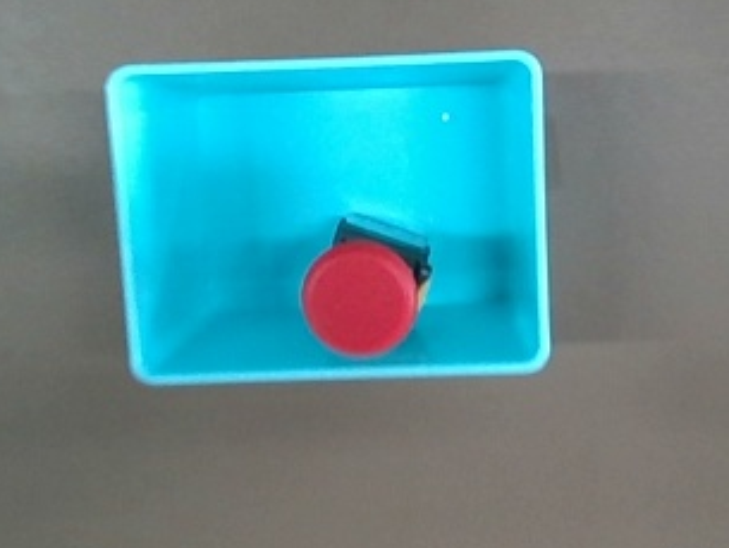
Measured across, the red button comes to 0.037 meters.
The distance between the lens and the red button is 0.299 meters.
